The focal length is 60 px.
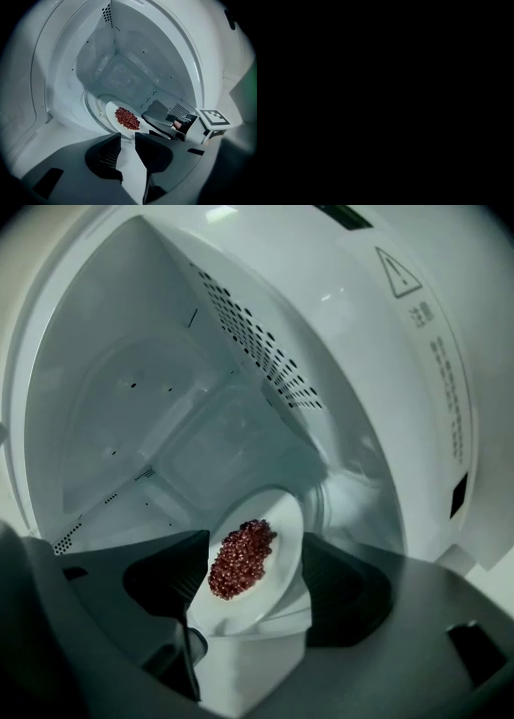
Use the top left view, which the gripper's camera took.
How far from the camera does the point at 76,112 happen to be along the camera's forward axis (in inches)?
3.73

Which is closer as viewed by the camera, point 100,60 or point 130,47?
point 130,47

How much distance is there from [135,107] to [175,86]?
0.795 ft

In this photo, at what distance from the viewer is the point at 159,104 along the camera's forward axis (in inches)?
10.43

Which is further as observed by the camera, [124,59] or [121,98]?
[121,98]

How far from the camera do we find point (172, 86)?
19.9 cm

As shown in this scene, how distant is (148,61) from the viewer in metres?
0.193

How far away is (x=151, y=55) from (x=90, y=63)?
0.630 ft

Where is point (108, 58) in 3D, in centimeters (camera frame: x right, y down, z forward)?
(-9.1, -19.8, 22.3)

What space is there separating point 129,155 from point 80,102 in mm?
191

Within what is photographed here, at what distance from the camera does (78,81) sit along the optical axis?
13.4 cm

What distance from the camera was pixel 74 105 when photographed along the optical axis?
0.321 ft

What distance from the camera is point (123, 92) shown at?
13.30 inches

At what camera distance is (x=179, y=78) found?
138 millimetres

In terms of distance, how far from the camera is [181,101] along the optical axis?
17.9 cm

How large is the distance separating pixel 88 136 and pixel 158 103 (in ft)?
0.948

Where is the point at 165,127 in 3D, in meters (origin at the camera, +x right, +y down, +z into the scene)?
(0.068, 0.046, 0.099)

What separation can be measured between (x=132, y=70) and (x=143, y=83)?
94 mm

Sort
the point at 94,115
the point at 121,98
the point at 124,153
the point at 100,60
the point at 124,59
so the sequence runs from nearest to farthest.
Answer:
the point at 94,115 → the point at 124,153 → the point at 100,60 → the point at 124,59 → the point at 121,98

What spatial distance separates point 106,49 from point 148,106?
1.040 ft

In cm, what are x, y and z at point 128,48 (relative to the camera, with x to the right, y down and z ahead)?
(-0.1, -19.0, 16.8)

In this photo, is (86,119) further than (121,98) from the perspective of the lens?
No

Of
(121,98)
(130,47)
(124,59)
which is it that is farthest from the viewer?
(121,98)
